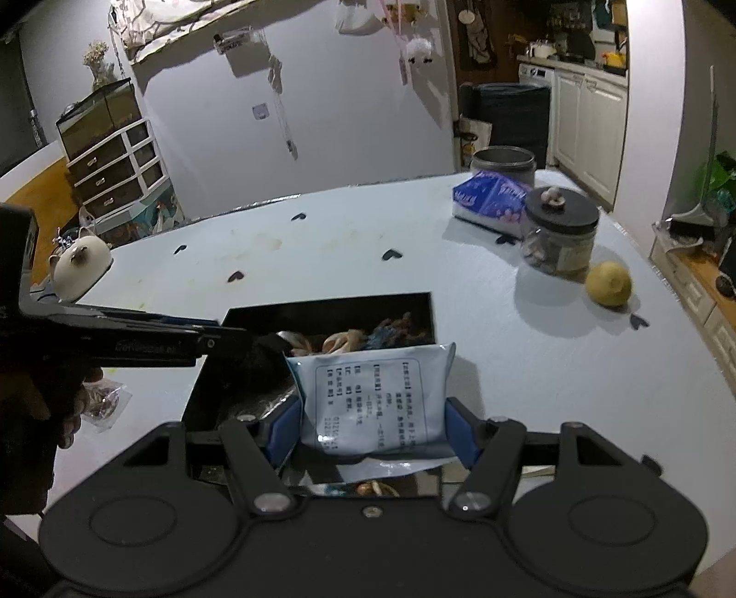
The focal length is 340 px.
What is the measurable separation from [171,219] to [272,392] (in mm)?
1255

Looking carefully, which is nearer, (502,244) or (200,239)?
(502,244)

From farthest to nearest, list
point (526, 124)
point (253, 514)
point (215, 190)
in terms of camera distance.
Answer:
1. point (215, 190)
2. point (526, 124)
3. point (253, 514)

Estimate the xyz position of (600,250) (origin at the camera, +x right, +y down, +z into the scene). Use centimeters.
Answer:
(31.3, -9.4, 39.3)

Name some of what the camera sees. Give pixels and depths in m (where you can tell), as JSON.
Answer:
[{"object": "small clear bag", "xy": [104, 403]}, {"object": "black-lidded glass jar", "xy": [559, 235]}, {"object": "black open box", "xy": [331, 313], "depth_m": 0.312}, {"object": "blue tissue pack", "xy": [488, 198], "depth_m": 0.433}, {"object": "white mouse-shaped toy", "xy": [81, 267]}, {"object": "grey tin", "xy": [504, 163], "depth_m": 0.515}]

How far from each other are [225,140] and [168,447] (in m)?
1.322

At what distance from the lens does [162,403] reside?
33.0cm

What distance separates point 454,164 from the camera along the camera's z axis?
1.179m

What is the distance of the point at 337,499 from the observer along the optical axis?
0.202ft

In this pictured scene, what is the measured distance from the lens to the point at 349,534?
5.2cm

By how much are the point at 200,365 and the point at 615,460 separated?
0.399 m

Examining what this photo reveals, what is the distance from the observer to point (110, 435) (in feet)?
0.988

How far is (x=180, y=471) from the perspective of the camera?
6.5 cm

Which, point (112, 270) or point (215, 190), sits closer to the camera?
point (112, 270)

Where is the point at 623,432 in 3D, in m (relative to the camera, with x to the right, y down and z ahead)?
(0.214, 0.098, 0.226)

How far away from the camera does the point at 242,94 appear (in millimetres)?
958

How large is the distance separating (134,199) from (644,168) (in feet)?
7.433

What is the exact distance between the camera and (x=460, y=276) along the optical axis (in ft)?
1.312
